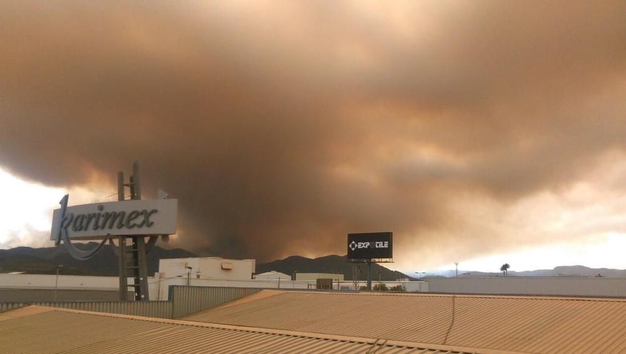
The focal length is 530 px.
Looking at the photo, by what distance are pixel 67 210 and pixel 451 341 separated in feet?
153

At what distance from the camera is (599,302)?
31.6 m

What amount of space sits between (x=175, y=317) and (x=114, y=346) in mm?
25482

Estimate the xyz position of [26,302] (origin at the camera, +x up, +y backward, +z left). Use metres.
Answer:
(-9.73, -40.91, 22.15)

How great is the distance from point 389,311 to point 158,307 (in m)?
20.9

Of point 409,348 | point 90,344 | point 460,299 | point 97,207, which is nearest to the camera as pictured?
point 409,348

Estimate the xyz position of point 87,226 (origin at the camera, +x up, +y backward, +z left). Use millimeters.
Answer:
(-5219, -55812, 23816)

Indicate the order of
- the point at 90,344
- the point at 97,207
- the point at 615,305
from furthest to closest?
the point at 97,207
the point at 615,305
the point at 90,344

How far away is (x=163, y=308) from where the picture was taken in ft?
153

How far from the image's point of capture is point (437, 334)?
28.2 metres

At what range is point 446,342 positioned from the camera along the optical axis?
1004 inches

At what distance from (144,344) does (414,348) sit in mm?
11328

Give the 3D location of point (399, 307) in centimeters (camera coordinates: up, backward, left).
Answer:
(-949, -3856, -628)

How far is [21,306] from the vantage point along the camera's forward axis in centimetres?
3919

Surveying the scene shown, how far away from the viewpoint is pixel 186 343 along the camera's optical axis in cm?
2188

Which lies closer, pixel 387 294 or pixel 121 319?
pixel 121 319

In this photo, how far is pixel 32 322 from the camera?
32.4 metres

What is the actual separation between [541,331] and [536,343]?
8.88ft

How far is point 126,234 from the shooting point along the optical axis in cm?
5372

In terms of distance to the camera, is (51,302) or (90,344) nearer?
(90,344)

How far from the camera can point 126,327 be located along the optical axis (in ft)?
90.4

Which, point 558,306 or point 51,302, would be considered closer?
point 558,306

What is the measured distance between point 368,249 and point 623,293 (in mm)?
38558
